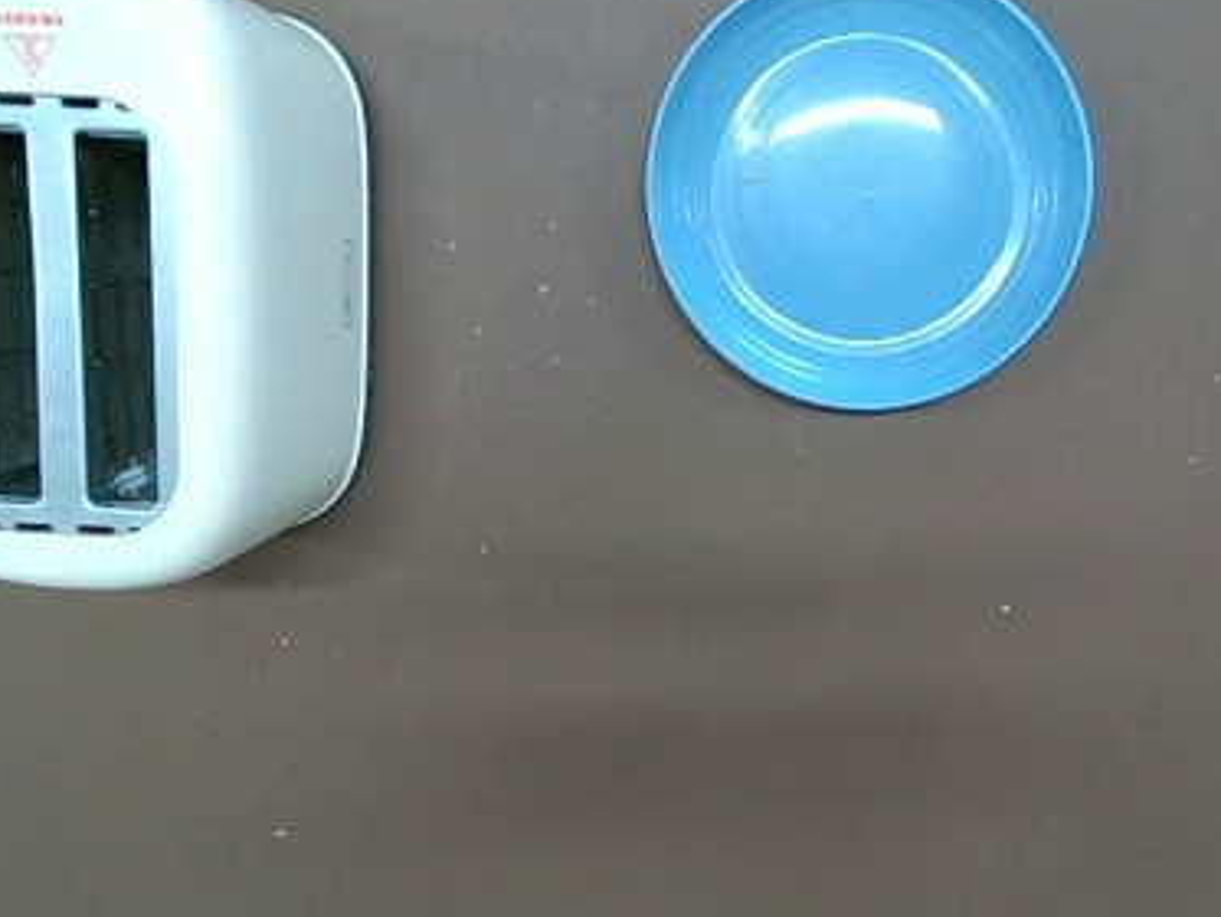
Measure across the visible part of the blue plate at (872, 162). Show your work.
Real size: about 19.7 cm
Opposite edges: (649, 181), (1091, 181)
Size in the image = 1091 - 649 = 442 px
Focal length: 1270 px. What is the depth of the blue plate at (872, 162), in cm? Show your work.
Distance = focal length * real size / size in the image = 1270 * 19.7 / 442 = 56.6 cm
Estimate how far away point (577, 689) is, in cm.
63.1
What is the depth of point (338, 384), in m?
0.549
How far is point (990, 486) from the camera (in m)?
0.615
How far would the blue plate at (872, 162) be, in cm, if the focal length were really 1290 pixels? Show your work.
Distance = focal length * real size / size in the image = 1290 * 19.7 / 442 = 57.5 cm
